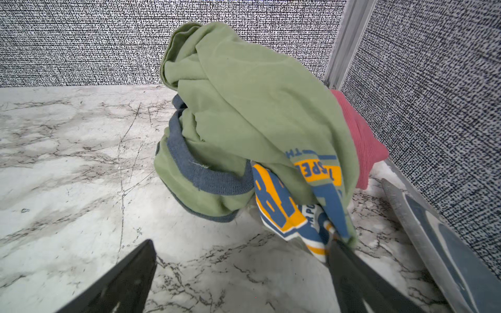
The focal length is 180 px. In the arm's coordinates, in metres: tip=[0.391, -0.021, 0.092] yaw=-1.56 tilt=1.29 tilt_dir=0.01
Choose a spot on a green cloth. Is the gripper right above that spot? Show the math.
Green cloth: pixel (263, 110)
Where the gripper would land: (240, 288)
Error right in the image ≈ 0.016 m
Error up in the image ≈ 0.072 m
Image right, in the arm's axes = (cos(yaw), sin(yaw)) = (cos(-1.56), sin(-1.56)) = (0.011, -1.000)
Image up, in the arm's axes = (-sin(yaw), cos(yaw)) = (1.000, 0.011)
Move = error right × image right + error up × image up = 0.016 × (0.011, -1.000) + 0.072 × (1.000, 0.011) = (0.072, -0.015) m
New position = tip + move = (0.391, -0.021) + (0.072, -0.015) = (0.463, -0.036) m
Length of the move = √(0.072² + (-0.015)²) = 0.074 m
Lined up (within 0.02 m)? 0.074 ≥ 0.02, so no
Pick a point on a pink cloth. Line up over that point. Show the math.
Pink cloth: pixel (371, 150)
Where the gripper would land: (240, 288)
Error right in the image ≈ 0.140 m
Error up in the image ≈ 0.101 m
Image right, in the arm's axes = (cos(yaw), sin(yaw)) = (cos(-1.56), sin(-1.56)) = (0.011, -1.000)
Image up, in the arm's axes = (-sin(yaw), cos(yaw)) = (1.000, 0.011)
Move = error right × image right + error up × image up = 0.140 × (0.011, -1.000) + 0.101 × (1.000, 0.011) = (0.103, -0.139) m
New position = tip + move = (0.391, -0.021) + (0.103, -0.139) = (0.494, -0.160) m
Length of the move = √(0.103² + (-0.139)²) = 0.173 m
Lined up before moving (within 0.02 m)? 0.173 ≥ 0.02, so no
